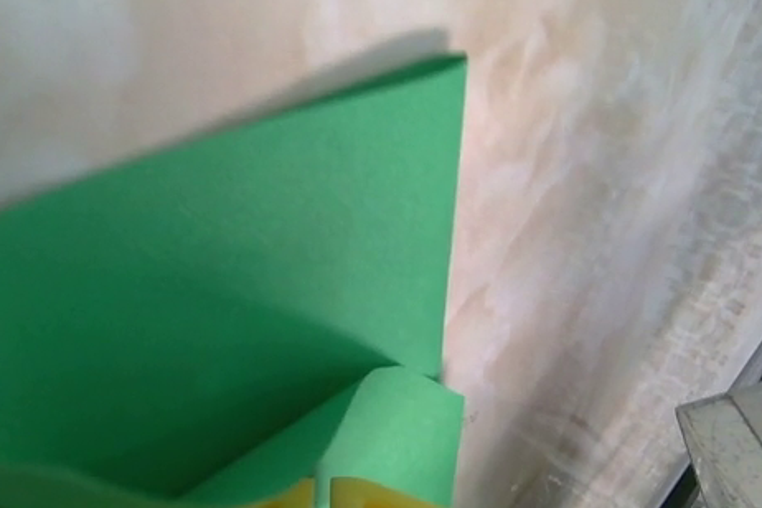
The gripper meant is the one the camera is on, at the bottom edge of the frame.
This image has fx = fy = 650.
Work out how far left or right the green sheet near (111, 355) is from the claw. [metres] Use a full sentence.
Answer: In the left-right direction, the green sheet near (111, 355) is displaced from the claw by 0.020 metres left.
